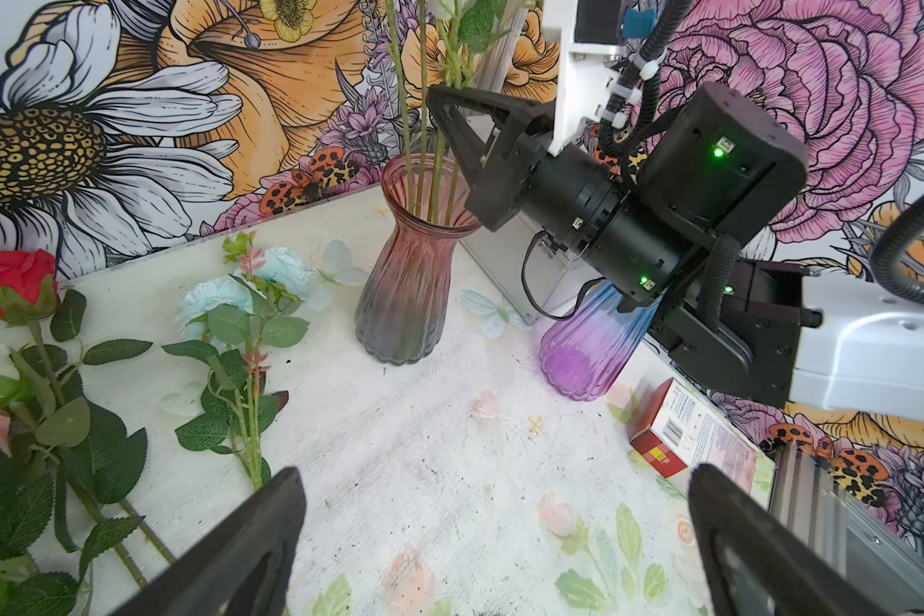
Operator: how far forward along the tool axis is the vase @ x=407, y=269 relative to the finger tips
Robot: Approx. 27.3 cm.
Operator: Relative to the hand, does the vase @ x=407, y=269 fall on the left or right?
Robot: Left.
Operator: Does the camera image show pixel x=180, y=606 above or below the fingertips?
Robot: Below.
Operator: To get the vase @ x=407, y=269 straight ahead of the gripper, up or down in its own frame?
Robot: Down.
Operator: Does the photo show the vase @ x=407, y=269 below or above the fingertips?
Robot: Above.
